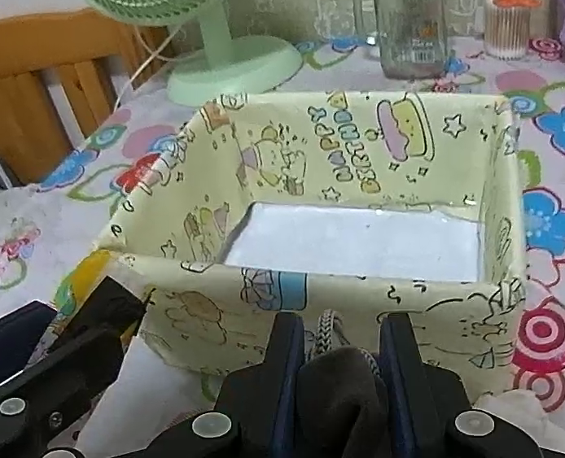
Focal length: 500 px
[request] I'm trying to figure out if pixel (x=99, y=336) or pixel (x=528, y=190) is closer to the camera. Which?
A. pixel (x=99, y=336)
B. pixel (x=528, y=190)
[reply] A
[request] Where along the depth axis is pixel (x=481, y=20), counting from the camera?
A. 4329 millimetres
B. 1120 millimetres
C. 570 millimetres
D. 2202 millimetres
[reply] C
[request] How far away from the viewer does pixel (x=283, y=236) sit?
A. 524 millimetres
B. 789 millimetres
C. 231 millimetres
D. 348 millimetres
[reply] D
[request] What distance separates pixel (x=161, y=303) from pixel (x=528, y=190)?
A. 274 millimetres
B. 424 millimetres
[reply] A
[request] If I'm looking through this camera, how far away is pixel (x=42, y=201)?
A. 478 millimetres
B. 976 millimetres
[reply] A
[request] Pixel (x=161, y=303) — depth?
A. 115 millimetres
B. 453 millimetres
C. 229 millimetres
[reply] C
[request] Distance between pixel (x=283, y=236) and pixel (x=42, y=201) please
A. 567 millimetres
B. 283 millimetres
C. 142 millimetres
[reply] B
[request] If you measured straight from pixel (x=99, y=336) to pixel (x=481, y=20) with a ruler, what would you get?
A. 607 millimetres
B. 914 millimetres
C. 1374 millimetres
D. 404 millimetres
[reply] A
